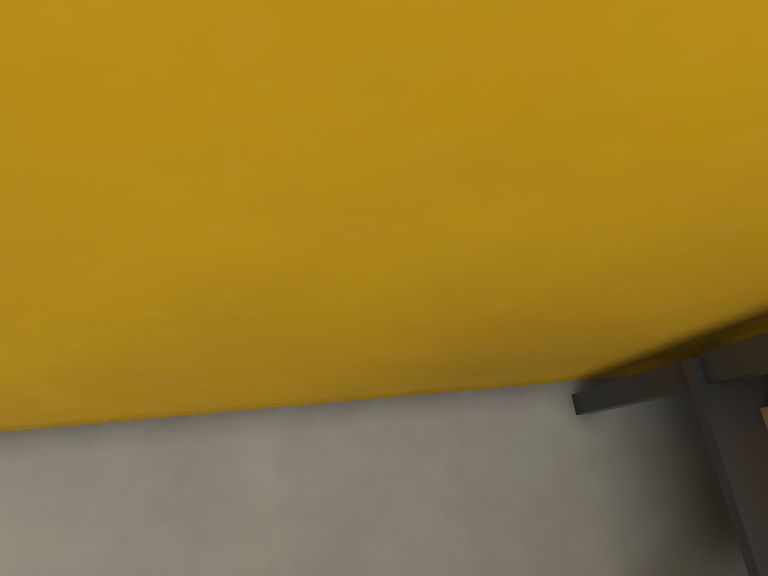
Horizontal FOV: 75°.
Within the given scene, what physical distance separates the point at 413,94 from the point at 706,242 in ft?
0.84

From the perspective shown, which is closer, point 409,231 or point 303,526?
point 409,231

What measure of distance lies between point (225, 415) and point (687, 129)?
759 millimetres

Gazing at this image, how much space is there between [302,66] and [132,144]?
70mm

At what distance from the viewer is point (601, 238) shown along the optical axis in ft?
0.97

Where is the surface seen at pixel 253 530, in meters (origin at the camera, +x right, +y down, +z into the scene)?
(-0.196, 0.365, 0.748)

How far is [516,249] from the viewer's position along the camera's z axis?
0.978ft

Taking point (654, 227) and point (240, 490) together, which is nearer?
point (654, 227)

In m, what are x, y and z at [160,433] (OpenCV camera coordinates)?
(-0.350, 0.228, 0.778)

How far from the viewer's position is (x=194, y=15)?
129 millimetres

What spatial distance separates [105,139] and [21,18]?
48 mm

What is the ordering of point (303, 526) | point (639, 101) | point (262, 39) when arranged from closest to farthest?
point (262, 39)
point (639, 101)
point (303, 526)

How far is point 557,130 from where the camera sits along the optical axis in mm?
191

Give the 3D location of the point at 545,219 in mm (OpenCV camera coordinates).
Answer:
(86, -36, 264)

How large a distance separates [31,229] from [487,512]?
0.77m

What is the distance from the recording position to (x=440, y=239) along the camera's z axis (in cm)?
27.3

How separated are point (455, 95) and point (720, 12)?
7.9 centimetres

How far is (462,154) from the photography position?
0.20 m

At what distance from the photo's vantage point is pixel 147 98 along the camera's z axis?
0.15 m

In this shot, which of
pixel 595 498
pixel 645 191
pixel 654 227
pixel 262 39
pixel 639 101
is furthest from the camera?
pixel 595 498

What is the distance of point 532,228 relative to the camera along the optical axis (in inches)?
10.74

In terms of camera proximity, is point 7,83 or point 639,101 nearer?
point 7,83

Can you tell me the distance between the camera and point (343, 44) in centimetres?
14.2
